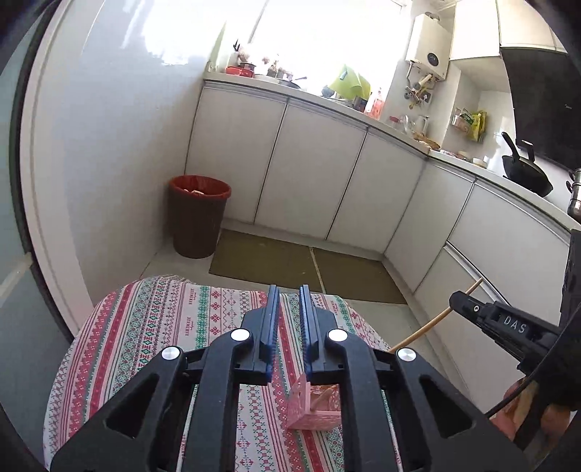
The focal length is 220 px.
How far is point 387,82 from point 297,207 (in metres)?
1.245

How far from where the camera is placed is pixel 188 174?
3.191ft

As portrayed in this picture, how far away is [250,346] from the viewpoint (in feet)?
0.243

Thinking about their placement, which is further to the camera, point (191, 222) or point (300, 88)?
point (300, 88)

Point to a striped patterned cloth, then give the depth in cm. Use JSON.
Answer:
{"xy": [163, 326], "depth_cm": 31.9}

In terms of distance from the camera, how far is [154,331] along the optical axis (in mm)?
305

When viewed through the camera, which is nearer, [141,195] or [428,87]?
[141,195]

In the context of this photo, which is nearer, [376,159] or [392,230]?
[376,159]

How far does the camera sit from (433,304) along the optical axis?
0.833m

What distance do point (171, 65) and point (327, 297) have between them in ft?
2.572

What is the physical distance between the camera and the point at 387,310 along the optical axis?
37.65 inches

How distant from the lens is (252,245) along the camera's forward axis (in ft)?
3.670

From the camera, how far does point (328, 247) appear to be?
1262 millimetres

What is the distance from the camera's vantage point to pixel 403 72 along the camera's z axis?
118.0 cm

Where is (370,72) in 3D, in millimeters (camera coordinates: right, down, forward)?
(601, -1246, 1269)

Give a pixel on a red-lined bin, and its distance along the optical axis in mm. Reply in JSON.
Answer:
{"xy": [198, 214], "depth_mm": 792}

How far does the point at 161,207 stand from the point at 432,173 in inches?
50.96

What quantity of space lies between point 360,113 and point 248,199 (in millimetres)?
684

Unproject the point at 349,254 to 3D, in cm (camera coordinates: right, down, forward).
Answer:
(35.1, 9.8, 130.0)

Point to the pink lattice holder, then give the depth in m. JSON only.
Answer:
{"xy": [312, 410], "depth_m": 0.192}
